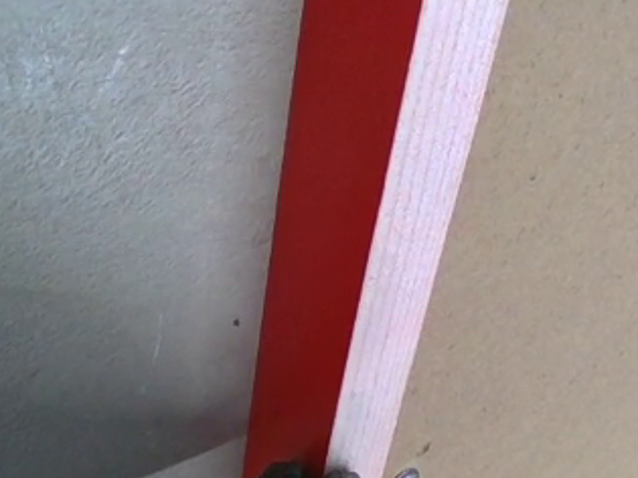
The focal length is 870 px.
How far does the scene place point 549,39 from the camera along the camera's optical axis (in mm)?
139

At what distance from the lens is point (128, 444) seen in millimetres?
135

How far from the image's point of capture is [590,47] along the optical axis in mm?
147

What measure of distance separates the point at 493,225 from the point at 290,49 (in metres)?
0.056

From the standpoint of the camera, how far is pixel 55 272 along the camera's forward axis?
11.1 cm

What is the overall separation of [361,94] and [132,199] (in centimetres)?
3.2

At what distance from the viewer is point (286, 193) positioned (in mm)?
129

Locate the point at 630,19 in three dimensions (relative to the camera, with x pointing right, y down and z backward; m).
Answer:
(0.053, -0.037, -0.149)

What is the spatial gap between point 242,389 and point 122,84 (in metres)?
0.062

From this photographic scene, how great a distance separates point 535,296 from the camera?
0.179 m

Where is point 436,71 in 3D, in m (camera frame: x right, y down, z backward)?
(0.015, -0.021, -0.114)

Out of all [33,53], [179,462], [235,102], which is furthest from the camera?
[179,462]

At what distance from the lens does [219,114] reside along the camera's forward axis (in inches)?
4.58

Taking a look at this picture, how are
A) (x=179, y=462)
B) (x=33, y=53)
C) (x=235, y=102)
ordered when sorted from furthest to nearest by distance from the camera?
(x=179, y=462) → (x=235, y=102) → (x=33, y=53)

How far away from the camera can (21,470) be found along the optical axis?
123 mm

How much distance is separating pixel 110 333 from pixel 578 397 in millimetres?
139

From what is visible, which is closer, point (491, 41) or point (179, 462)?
point (491, 41)

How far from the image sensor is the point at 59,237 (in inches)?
4.30

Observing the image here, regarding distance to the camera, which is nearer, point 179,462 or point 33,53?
point 33,53

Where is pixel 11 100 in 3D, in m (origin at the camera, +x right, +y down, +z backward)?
(-0.033, -0.015, -0.097)

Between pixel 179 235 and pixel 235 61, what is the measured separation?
0.025 meters
